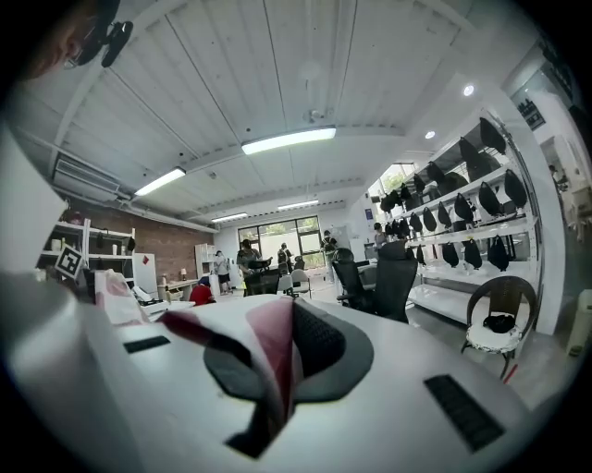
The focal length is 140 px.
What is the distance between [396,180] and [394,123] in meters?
5.364

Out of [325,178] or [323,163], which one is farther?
[325,178]

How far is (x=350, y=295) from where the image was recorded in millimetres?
1344

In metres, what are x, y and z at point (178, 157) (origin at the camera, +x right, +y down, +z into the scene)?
(-1.896, -1.209, 1.732)

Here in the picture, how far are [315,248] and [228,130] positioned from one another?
4115mm

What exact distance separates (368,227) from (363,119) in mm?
3938

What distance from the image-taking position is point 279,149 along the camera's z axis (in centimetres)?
216.7

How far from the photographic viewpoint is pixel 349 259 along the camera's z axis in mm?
1449

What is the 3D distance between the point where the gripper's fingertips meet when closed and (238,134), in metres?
2.286

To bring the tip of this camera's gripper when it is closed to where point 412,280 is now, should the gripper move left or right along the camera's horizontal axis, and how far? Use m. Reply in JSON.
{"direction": "right", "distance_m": 0.909}

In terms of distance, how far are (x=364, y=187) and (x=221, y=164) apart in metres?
3.777

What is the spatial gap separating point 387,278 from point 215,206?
14.540ft

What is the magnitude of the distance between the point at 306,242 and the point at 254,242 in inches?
73.06

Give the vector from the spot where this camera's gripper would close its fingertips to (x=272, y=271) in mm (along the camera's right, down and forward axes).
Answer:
(-292, 467, 1672)

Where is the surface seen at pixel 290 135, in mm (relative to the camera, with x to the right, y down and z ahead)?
(-52, -1146, 1474)

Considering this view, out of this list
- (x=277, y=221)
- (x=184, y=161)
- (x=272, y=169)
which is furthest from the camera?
(x=277, y=221)

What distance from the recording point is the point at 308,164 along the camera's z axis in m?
2.745

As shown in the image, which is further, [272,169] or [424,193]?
[272,169]

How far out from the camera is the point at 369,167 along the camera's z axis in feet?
10.046

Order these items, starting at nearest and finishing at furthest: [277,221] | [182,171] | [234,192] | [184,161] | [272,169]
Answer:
[182,171], [184,161], [272,169], [234,192], [277,221]

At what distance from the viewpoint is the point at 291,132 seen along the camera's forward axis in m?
1.459

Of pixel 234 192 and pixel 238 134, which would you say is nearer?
pixel 238 134

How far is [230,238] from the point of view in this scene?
4.999m

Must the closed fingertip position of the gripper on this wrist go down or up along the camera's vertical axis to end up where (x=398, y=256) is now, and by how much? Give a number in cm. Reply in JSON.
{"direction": "down", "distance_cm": 16.9}

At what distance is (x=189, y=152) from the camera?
5.672 feet

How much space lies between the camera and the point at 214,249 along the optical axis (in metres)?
4.941

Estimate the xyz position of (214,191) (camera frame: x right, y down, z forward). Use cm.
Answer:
(-198.8, -97.7, 308.7)
